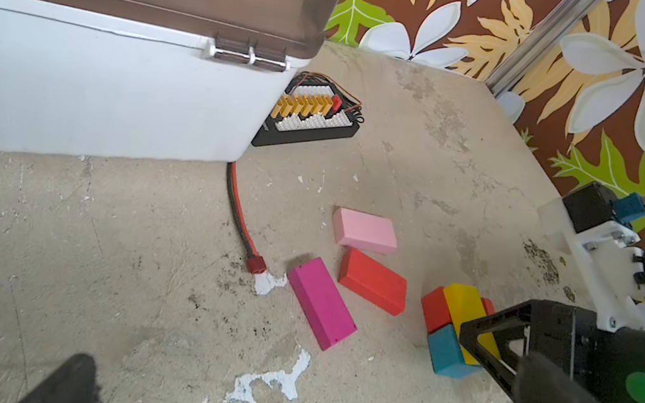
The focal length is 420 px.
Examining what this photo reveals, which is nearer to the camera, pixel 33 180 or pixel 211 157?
pixel 33 180

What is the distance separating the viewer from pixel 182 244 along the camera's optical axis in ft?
1.05

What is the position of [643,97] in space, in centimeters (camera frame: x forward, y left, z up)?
(66.0, -49.4, 15.4)

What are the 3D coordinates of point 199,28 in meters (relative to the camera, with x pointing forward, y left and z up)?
(0.234, 0.072, 0.095)

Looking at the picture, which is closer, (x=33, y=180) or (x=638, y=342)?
(x=638, y=342)

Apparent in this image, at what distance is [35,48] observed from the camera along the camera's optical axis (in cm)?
21.5

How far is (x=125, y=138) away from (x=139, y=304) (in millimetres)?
110

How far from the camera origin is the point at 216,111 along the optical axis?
307 mm

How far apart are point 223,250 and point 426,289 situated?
0.671ft

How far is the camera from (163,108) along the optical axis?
28.7cm

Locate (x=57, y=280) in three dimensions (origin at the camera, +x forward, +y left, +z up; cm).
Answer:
(26.7, 16.6, -4.5)

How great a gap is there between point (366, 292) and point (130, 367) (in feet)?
0.62

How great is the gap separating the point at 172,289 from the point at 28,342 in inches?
3.36

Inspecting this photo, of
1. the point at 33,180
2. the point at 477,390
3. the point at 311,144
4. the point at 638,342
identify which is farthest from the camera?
the point at 311,144

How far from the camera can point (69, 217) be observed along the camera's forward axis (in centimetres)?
28.7

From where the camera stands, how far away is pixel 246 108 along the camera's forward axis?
0.31m

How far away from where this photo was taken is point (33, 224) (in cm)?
27.4

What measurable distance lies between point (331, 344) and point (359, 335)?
0.04 meters

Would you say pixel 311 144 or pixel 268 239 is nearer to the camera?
pixel 268 239

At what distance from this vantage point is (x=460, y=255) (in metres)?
0.48

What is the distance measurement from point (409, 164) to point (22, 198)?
0.40m

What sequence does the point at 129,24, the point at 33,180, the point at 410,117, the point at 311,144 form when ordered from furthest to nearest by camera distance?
the point at 410,117 > the point at 311,144 > the point at 33,180 > the point at 129,24

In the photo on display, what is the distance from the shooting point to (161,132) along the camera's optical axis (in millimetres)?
309
